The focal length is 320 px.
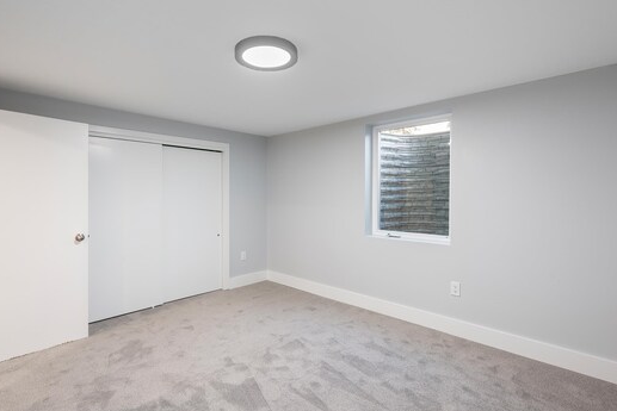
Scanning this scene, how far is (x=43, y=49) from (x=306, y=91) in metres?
1.89

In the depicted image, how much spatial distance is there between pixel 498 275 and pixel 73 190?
3832 mm

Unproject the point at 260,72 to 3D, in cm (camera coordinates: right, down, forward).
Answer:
(-36, -100, 238)

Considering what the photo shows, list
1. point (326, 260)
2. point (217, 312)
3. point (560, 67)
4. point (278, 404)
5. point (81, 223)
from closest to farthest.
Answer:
point (278, 404) → point (560, 67) → point (81, 223) → point (217, 312) → point (326, 260)

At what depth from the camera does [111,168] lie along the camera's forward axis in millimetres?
3382

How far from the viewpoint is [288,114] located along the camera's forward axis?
3.63 m

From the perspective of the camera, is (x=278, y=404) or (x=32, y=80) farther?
(x=32, y=80)

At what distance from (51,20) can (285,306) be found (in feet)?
10.7

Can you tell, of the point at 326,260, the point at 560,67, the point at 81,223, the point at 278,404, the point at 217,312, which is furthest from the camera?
the point at 326,260

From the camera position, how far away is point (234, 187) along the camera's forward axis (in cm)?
455

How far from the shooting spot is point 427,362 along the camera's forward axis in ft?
8.62

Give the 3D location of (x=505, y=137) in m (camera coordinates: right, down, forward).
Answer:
(1.68, -0.59, 2.86)

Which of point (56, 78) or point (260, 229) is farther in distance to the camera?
point (260, 229)

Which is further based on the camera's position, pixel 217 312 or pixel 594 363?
pixel 217 312

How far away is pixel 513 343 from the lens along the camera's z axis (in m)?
2.82

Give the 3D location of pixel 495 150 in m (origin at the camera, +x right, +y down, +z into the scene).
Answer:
(1.63, -0.49, 2.91)

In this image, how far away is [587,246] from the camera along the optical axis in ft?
8.25

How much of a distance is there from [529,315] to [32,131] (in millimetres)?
4384

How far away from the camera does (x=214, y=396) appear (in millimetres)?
2110

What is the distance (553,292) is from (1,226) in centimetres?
437

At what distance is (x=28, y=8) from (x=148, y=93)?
132cm

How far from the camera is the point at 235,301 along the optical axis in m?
3.95

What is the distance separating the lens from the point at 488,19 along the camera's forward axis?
5.74ft
